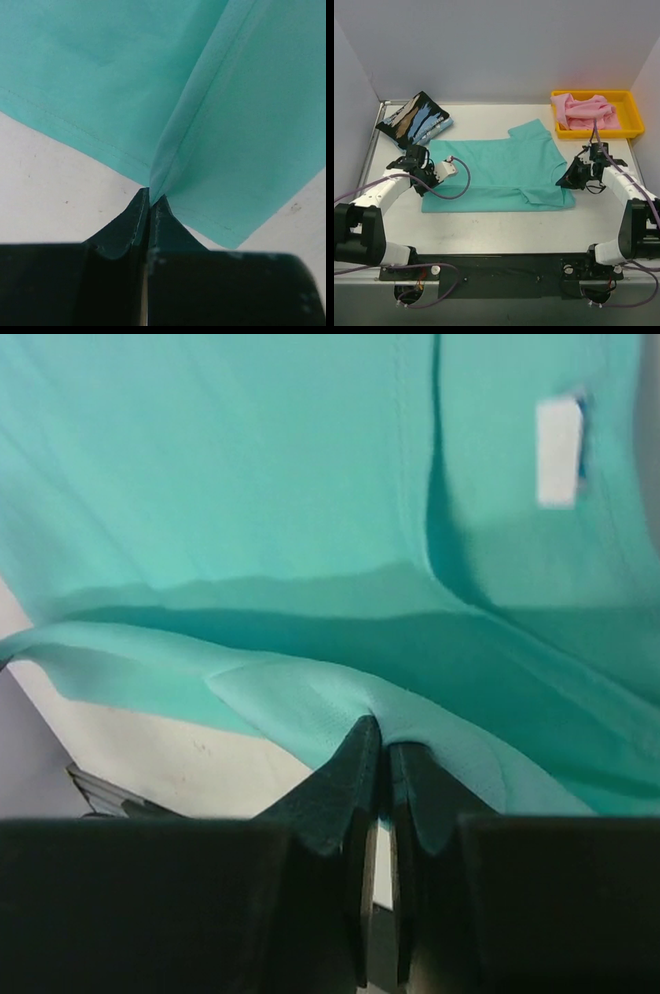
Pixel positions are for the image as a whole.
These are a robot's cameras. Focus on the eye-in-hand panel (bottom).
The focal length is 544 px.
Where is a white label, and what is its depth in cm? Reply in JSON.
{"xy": [558, 453], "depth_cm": 14.6}
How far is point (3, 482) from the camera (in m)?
0.380
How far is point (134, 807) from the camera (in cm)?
66.1
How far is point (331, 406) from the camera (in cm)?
18.2
